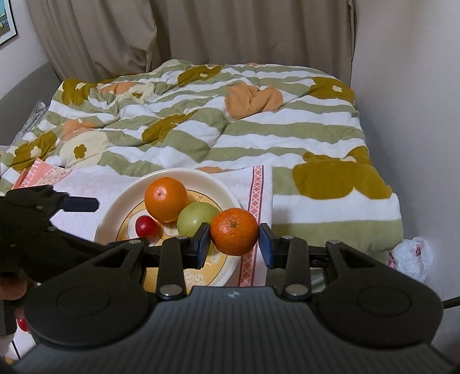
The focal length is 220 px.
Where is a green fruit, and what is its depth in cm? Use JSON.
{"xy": [194, 217], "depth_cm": 22.4}
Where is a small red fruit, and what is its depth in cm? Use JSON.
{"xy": [146, 225], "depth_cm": 25.1}
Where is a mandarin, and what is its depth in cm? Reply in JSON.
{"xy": [234, 232], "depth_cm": 12.6}
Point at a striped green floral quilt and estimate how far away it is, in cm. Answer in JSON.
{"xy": [230, 120], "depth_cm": 72.9}
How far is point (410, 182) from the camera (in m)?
0.519
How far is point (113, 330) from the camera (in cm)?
3.5
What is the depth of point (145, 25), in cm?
91.4
